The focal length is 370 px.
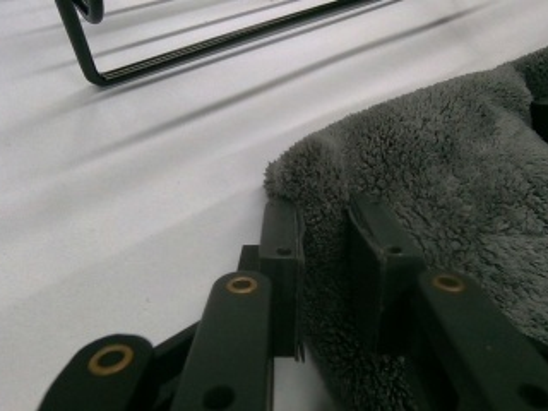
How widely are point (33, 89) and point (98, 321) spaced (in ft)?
0.261

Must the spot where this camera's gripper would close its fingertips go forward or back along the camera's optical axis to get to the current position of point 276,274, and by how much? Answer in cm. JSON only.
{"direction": "back", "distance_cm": 3.9}

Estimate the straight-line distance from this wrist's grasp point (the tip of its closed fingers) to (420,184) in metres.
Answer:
0.033

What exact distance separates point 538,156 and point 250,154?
0.091 meters

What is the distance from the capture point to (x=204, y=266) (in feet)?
0.352

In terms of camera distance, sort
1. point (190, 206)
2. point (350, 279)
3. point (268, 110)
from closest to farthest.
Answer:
point (350, 279)
point (190, 206)
point (268, 110)

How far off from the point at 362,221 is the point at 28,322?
0.281 feet

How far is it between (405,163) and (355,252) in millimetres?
34

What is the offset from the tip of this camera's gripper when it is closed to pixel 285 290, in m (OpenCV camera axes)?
(-0.010, 0.010, -0.039)

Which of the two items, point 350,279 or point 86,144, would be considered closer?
point 350,279

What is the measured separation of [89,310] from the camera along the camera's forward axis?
97 mm

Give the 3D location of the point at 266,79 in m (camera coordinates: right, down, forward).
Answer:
(-0.003, -0.049, 0.144)

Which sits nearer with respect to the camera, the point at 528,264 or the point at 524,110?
the point at 528,264

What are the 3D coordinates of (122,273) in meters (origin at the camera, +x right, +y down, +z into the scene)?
(-0.041, 0.018, 0.102)

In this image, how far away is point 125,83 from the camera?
0.428 ft

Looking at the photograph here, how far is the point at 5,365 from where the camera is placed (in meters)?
0.088

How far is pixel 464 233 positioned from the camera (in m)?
0.098

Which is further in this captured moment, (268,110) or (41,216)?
(268,110)

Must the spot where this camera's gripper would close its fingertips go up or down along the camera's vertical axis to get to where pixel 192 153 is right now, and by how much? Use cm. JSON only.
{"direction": "up", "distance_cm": 2.5}

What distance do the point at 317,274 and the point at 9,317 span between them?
0.077m

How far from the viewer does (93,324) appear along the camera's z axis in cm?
9.5

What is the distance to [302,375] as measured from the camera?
0.085m

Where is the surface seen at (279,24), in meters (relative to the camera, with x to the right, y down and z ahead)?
(0.003, -0.078, 0.159)

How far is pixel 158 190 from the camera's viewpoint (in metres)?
0.115

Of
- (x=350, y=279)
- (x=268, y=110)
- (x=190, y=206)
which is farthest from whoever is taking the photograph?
(x=268, y=110)

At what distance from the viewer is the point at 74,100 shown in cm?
12.3

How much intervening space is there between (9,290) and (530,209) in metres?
0.140
